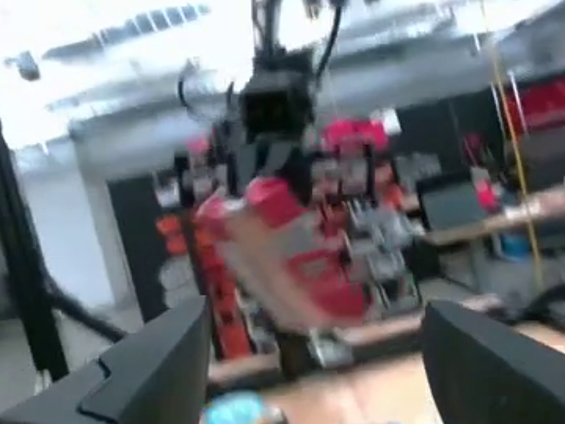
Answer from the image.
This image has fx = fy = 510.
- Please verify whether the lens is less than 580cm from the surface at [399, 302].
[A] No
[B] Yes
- [B]
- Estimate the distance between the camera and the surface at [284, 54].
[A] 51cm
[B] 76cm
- [A]
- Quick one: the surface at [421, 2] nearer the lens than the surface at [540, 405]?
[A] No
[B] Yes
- [A]
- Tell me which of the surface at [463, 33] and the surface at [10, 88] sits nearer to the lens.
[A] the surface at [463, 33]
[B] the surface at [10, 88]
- [B]
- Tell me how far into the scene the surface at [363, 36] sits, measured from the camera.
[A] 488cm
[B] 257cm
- [A]
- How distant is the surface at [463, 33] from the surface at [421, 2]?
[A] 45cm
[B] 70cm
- [B]
